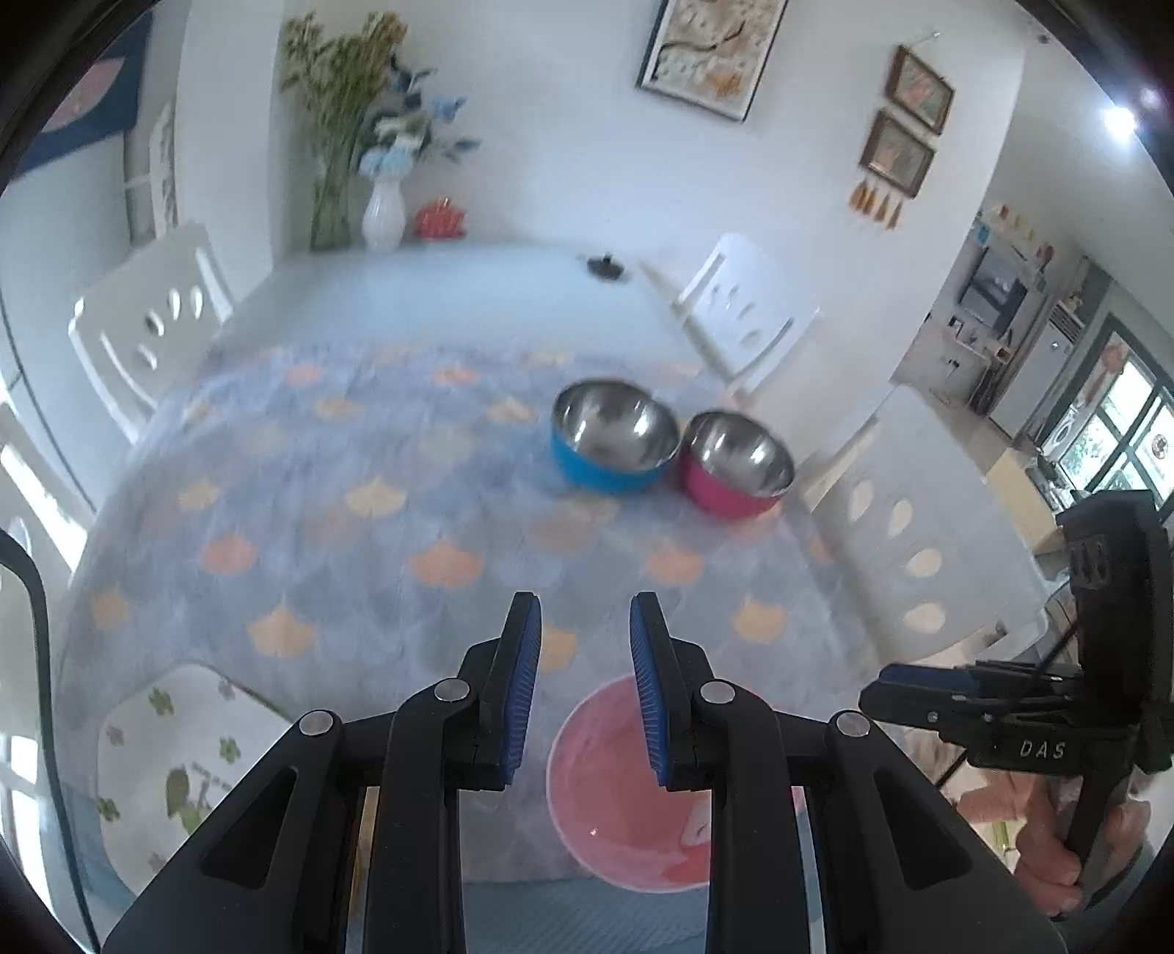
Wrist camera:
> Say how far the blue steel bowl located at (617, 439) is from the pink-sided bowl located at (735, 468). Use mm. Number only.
127
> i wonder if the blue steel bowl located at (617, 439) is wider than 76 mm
Yes
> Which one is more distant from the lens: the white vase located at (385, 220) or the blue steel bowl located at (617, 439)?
white vase
